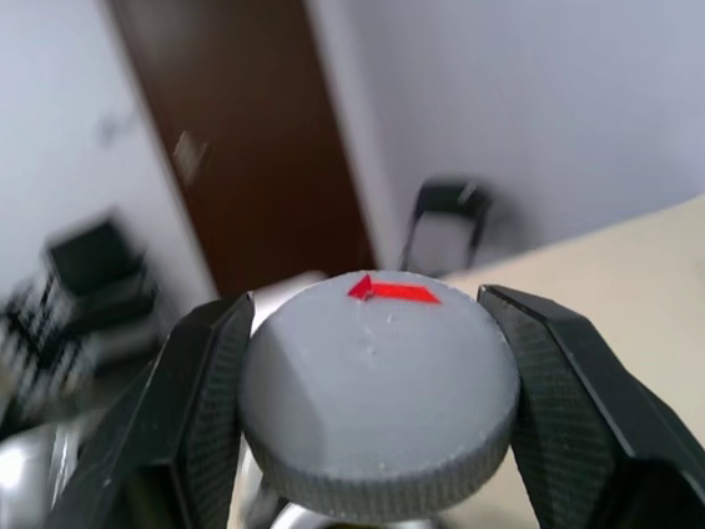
Q: Point to the lid.
A: (x=378, y=388)
Q: distance from camera to pixel (x=54, y=444)?
A: 26.7 centimetres.
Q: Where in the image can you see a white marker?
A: Not in this picture.
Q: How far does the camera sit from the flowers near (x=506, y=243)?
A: No flowers in view.
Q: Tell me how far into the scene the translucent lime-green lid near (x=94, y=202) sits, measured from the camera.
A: Translucent lime-green lid not found.
